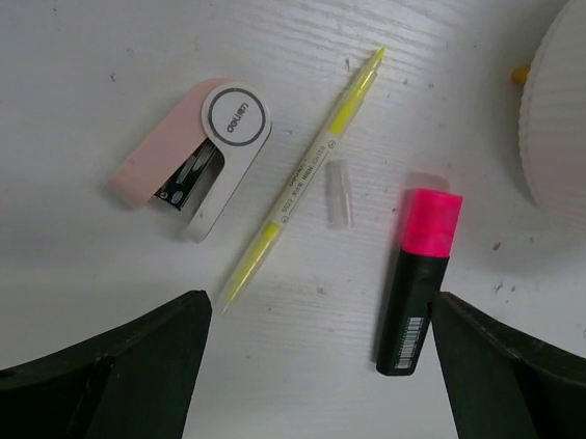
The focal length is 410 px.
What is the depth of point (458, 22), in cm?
19.4
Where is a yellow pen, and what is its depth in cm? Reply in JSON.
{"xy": [326, 140], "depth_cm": 19.0}
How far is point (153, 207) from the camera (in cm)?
17.9
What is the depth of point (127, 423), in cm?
9.2
